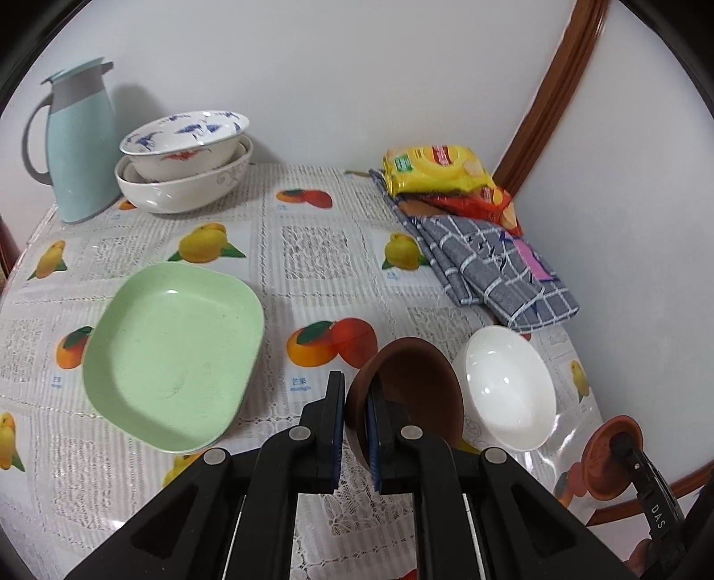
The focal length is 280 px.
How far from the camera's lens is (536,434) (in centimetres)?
18.7

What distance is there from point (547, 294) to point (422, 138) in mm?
379

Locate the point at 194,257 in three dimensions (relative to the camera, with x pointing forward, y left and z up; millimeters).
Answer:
(250, 166, 56)

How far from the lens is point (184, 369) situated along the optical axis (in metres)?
0.180

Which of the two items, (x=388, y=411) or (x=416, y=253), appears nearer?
(x=388, y=411)

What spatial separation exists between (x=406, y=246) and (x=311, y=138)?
27.0cm

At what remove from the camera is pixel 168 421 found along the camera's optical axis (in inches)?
6.01

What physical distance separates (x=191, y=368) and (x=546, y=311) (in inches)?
17.95

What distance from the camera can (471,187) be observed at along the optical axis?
1.269ft

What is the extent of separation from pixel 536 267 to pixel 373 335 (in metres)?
0.330

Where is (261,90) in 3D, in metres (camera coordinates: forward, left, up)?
(0.314, 0.145, 0.351)

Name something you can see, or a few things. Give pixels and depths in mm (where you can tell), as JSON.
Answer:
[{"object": "white bowl", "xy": [509, 388], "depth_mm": 243}, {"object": "pale blue thermos jug", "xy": [80, 138]}, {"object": "light green plate", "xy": [175, 357], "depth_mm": 183}, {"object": "dark brown bowl", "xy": [415, 392], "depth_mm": 140}, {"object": "table", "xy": [313, 250], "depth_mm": 308}, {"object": "orange-brown bowl", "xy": [602, 464]}]

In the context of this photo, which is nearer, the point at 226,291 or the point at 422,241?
the point at 226,291

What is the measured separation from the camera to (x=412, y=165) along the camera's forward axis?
39.1 centimetres

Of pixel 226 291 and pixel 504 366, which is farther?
pixel 504 366

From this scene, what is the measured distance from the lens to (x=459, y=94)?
0.388 metres

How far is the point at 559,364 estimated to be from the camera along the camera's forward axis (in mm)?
316

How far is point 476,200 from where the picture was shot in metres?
0.422
